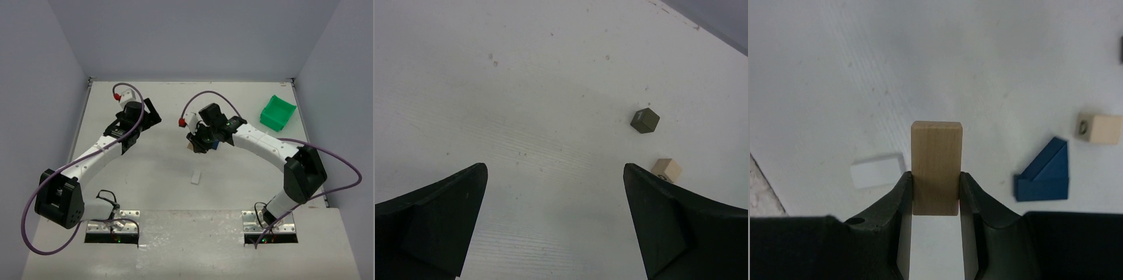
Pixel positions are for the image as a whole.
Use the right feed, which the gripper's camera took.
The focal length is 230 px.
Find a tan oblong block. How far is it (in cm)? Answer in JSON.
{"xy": [936, 166], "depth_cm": 13.1}
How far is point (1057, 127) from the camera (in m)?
0.251
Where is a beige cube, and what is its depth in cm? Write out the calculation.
Position in the image: (1098, 128)
Edges: (1097, 143), (1099, 114)
Span in the image = √((1099 - 1097)² + (143 - 114)²) = 29 px
True span ≈ 3.0 cm
Distance = focal length · true span / span in the image = 230 · 3.0 / 29 = 23.8 cm
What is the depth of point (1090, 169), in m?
0.258
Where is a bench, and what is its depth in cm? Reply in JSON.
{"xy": [837, 70], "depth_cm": 25.0}
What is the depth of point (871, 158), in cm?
26.9
